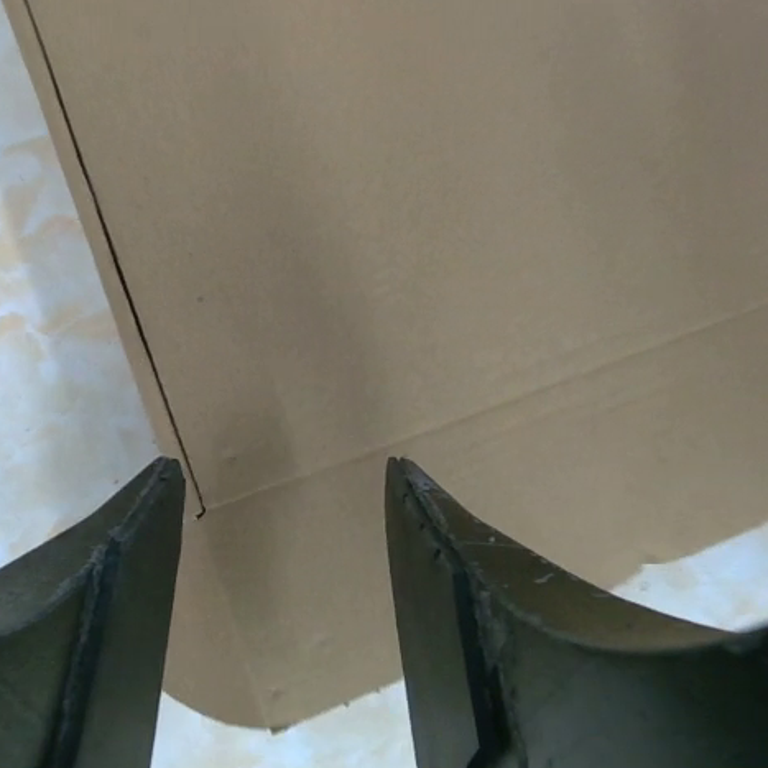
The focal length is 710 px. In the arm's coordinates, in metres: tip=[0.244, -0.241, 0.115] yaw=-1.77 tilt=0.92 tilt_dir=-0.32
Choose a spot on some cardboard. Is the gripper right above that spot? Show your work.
Cardboard: at (525, 237)
Spot straight below the gripper: (262, 466)
Error right in the image: about 0.071 m
Error up in the image: about 0.061 m
Image right, in the arm's axes = (cos(yaw), sin(yaw)) = (cos(-1.77), sin(-1.77)) = (-0.198, -0.980)
Image up, in the arm's axes = (-sin(yaw), cos(yaw)) = (0.980, -0.198)
Move = error right * image right + error up * image up = 0.071 * (-0.198, -0.980) + 0.061 * (0.980, -0.198) = (0.046, -0.082) m
Goal = tip + move = (0.244, -0.241) + (0.046, -0.082) = (0.290, -0.323) m
Distance to move = sqrt(0.046^2 + (-0.082)^2) = 0.094 m
Lined up (within 0.02 m)? 0.094 >= 0.02, so no
